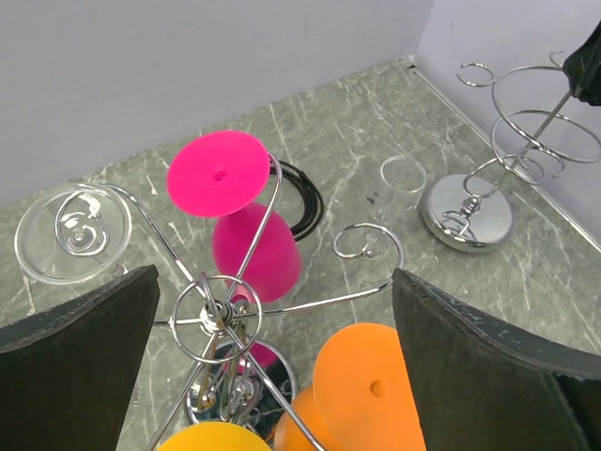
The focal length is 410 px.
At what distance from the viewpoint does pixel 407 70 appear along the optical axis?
895 millimetres

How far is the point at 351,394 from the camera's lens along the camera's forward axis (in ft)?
0.732

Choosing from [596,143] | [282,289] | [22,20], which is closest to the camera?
[282,289]

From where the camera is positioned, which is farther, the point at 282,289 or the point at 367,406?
the point at 282,289

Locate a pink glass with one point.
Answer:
(254,249)

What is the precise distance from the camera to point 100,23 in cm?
51.9

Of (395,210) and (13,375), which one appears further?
(395,210)

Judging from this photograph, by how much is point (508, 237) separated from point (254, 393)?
49.2 centimetres

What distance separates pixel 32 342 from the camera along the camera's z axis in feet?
0.253

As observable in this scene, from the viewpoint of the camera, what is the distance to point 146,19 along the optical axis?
54.7cm

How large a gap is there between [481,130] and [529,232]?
0.782 ft

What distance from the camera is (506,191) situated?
2.448 feet

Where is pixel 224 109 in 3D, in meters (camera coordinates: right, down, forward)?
(-0.141, -0.215, 0.750)

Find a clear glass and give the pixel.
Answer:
(71, 230)

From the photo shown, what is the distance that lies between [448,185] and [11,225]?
0.707 metres

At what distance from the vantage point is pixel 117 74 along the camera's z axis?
0.584 metres

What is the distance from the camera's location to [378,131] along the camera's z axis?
0.793 m

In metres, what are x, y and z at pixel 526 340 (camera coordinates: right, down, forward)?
(0.047, 0.024, 0.085)

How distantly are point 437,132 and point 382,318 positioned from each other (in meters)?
0.408
